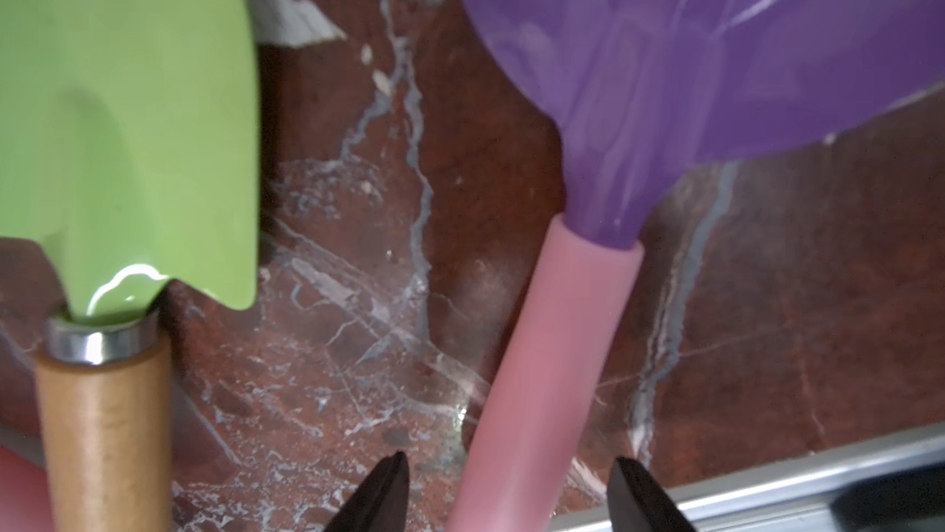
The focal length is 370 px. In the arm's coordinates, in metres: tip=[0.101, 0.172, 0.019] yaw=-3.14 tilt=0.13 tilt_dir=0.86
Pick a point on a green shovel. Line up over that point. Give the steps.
Green shovel: pixel (124, 100)
Going straight down, the gripper lands at: (508, 472)
Gap right in the picture ≈ -0.072 m
Gap up in the picture ≈ 0.080 m
Picture right, in the arm's axes = (cos(yaw), sin(yaw)) = (cos(-3.14), sin(-3.14)) = (-1.000, -0.002)
Picture up, in the arm's axes = (-sin(yaw), cos(yaw)) = (0.002, -1.000)
Move = gap right · picture right + gap up · picture up = -0.072 · (-1.000, -0.002) + 0.080 · (0.002, -1.000) = (0.072, -0.080) m
New position = tip + move = (0.101, 0.172) + (0.072, -0.080) = (0.173, 0.092) m
Distance to move = √(0.072² + (-0.080)²) = 0.108 m
Lined up before the move (within 0.02 m)? 0.108 ≥ 0.02, so no
